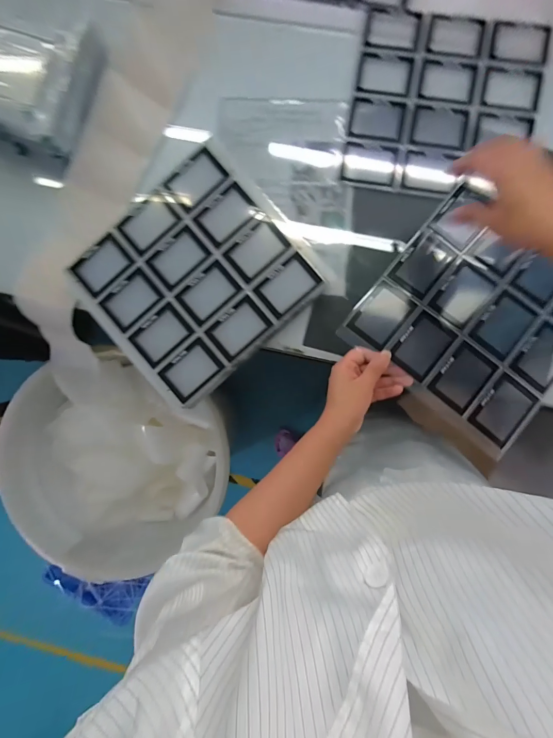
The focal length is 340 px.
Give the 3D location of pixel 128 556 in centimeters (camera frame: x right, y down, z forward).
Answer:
(-39.7, 50.1, 90.1)

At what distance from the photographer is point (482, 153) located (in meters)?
0.359

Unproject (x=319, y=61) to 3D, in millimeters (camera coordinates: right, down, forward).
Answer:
(68, -491, 538)

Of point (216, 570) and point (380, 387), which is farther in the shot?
point (380, 387)

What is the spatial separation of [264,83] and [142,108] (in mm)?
203

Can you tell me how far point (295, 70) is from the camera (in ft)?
1.793

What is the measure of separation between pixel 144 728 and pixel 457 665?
0.510 feet

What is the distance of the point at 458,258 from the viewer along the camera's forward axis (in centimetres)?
46.5

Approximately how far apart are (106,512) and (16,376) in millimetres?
677

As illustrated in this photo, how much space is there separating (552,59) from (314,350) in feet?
1.841

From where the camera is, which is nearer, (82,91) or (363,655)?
(363,655)

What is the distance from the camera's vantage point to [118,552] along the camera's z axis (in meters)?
0.896

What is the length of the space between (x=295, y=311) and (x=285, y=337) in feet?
0.189

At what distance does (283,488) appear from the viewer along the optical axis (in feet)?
1.263

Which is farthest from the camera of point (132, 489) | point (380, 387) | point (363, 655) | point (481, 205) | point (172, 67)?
point (132, 489)

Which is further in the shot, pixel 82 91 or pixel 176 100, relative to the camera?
pixel 176 100

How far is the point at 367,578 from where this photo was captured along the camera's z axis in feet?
0.753

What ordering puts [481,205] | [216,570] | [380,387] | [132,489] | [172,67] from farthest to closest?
[132,489], [172,67], [380,387], [481,205], [216,570]

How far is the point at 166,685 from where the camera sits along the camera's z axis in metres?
0.173

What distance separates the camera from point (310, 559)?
0.248 meters

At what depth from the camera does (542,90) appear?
1.624ft

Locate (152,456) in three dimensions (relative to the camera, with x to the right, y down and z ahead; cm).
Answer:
(-33.8, 24.1, 92.0)

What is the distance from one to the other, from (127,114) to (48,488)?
0.842 meters
